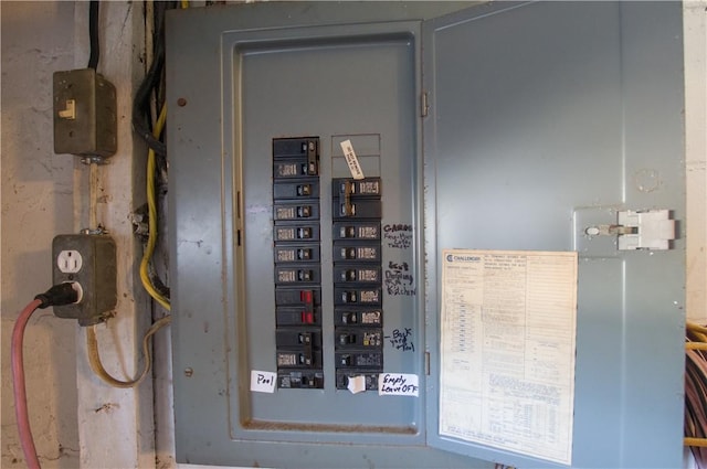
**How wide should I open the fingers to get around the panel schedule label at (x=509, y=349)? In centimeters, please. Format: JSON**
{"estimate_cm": 14.2}

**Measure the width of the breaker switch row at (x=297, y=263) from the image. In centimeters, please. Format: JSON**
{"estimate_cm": 5.7}

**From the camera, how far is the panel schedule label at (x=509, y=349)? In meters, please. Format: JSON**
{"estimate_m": 0.424}

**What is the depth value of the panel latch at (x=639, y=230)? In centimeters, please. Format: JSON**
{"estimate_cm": 38.9}

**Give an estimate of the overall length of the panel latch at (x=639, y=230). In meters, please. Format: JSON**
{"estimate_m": 0.087}

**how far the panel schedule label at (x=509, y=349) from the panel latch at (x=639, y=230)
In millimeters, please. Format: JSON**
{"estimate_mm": 173}

